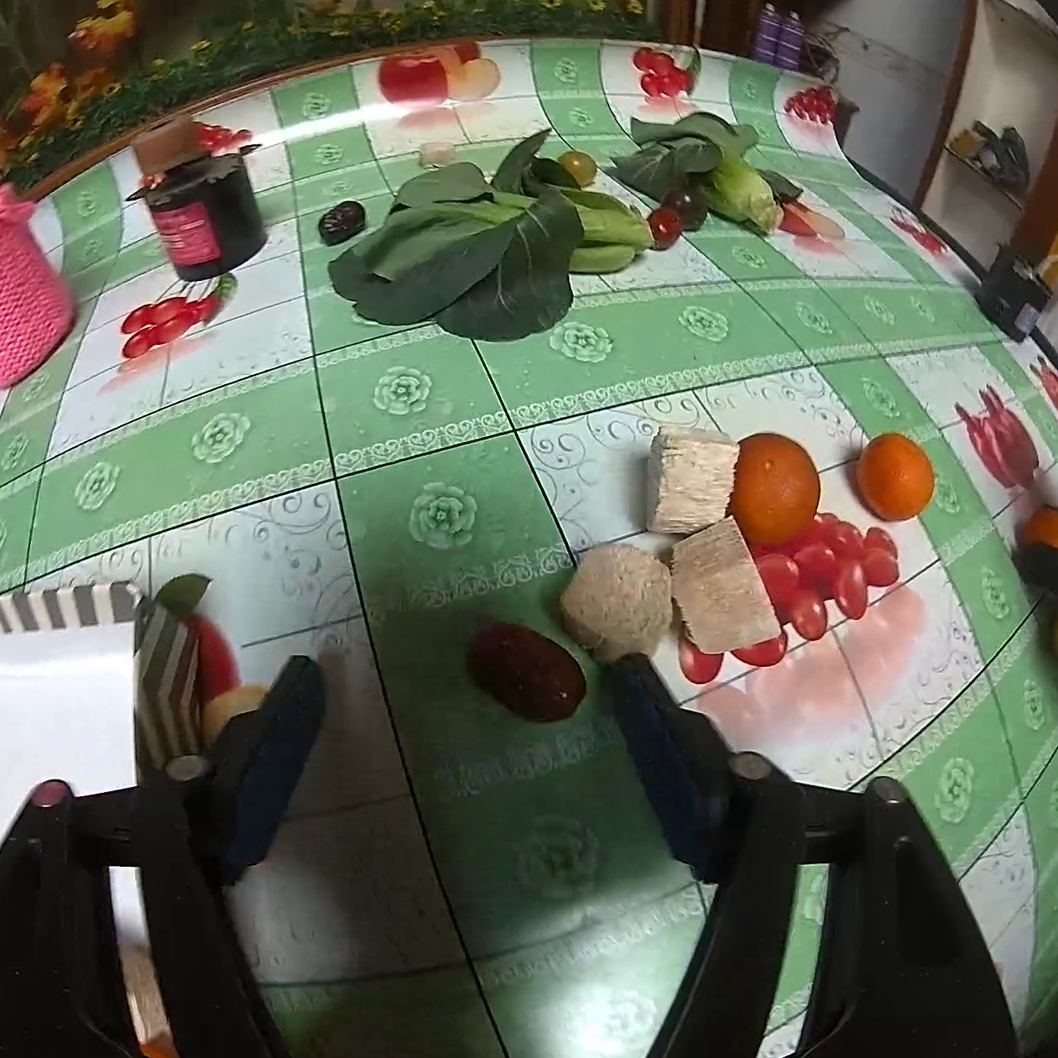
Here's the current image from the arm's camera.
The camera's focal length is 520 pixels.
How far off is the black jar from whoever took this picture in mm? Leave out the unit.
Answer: 197
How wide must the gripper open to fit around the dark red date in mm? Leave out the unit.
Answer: 19
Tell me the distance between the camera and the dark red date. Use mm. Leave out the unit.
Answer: 112
